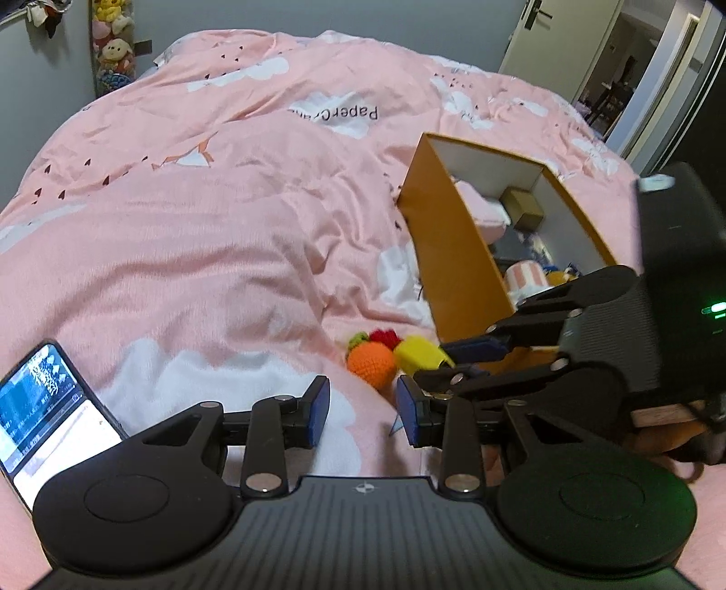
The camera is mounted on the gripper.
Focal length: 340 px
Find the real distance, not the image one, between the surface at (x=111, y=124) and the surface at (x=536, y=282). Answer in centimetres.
about 62.8 cm
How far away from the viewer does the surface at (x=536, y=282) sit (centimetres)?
about 32.3 cm
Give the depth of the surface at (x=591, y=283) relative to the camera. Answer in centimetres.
about 17.5 cm
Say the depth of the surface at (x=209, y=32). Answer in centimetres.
about 68.8 cm
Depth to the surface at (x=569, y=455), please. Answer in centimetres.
about 6.1 cm
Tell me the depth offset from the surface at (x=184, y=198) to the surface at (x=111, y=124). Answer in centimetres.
about 11.5 cm
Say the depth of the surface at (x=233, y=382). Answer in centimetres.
about 14.6 cm
